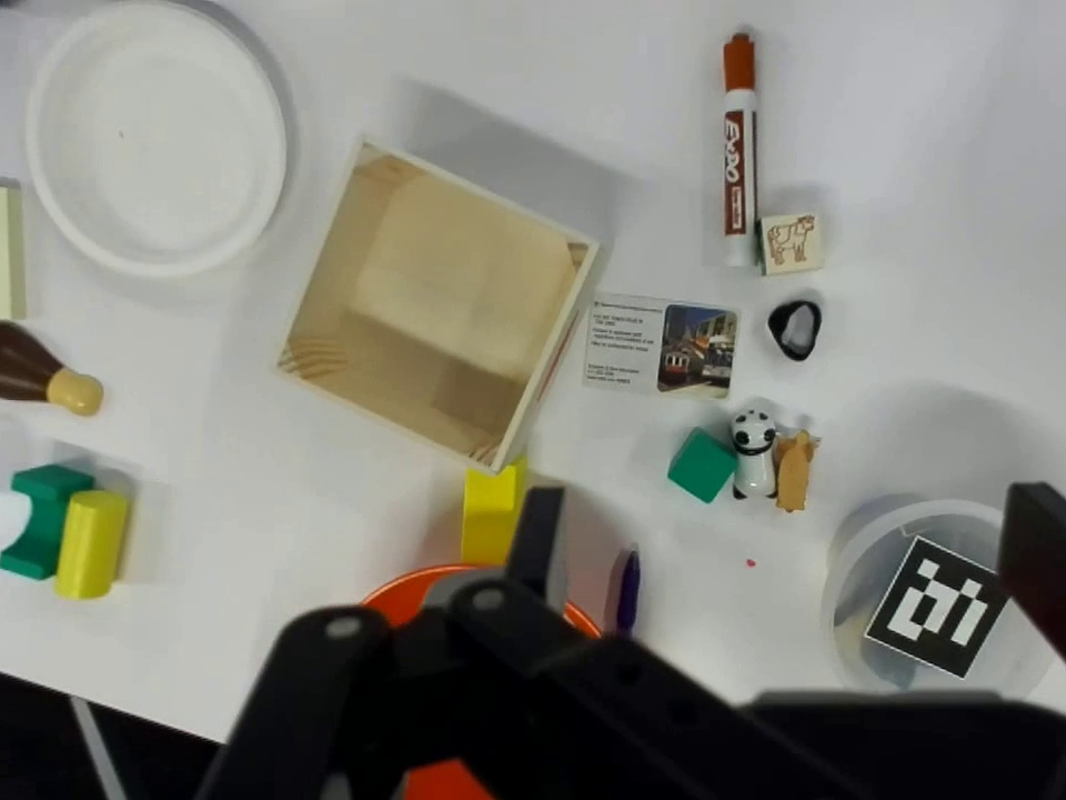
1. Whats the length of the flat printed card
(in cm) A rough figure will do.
9 cm
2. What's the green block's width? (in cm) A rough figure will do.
3 cm
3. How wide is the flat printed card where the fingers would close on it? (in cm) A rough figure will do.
5 cm
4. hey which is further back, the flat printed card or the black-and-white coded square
the flat printed card
